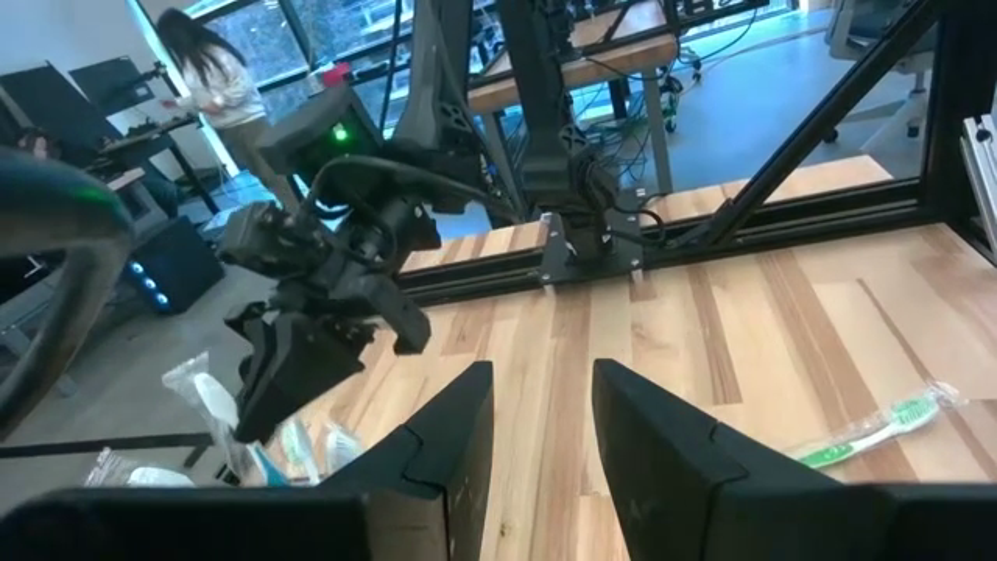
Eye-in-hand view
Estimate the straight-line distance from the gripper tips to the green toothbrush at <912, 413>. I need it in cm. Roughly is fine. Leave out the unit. 38
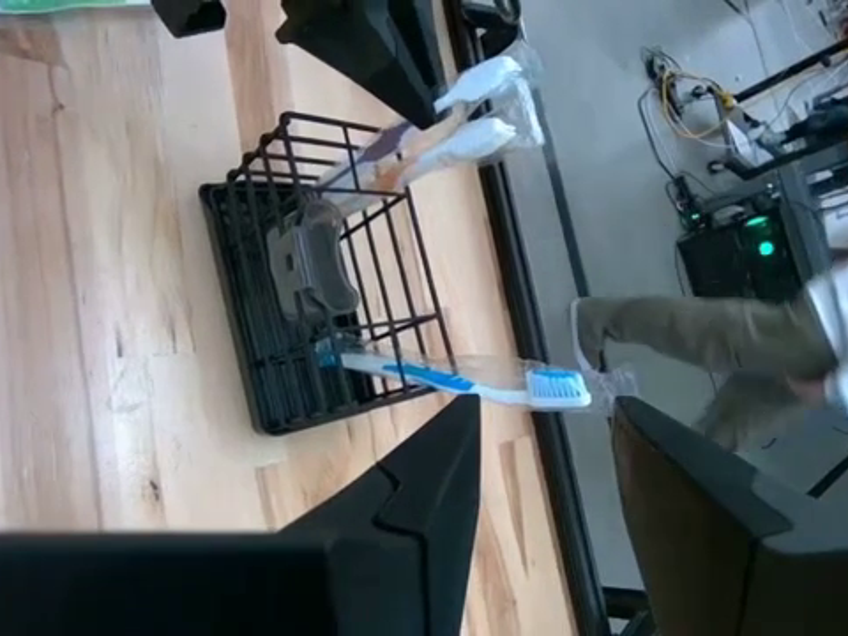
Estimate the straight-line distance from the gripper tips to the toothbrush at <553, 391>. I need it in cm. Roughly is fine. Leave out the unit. 15
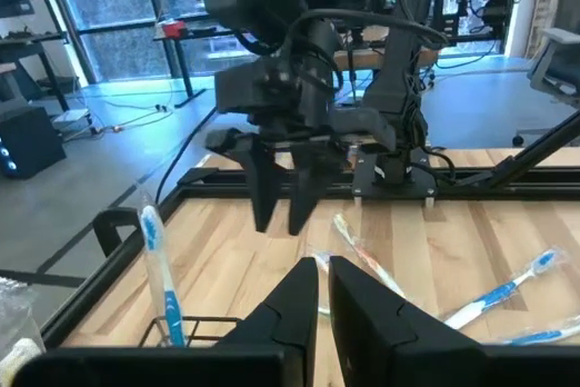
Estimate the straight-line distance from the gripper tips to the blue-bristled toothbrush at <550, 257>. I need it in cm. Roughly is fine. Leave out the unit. 40
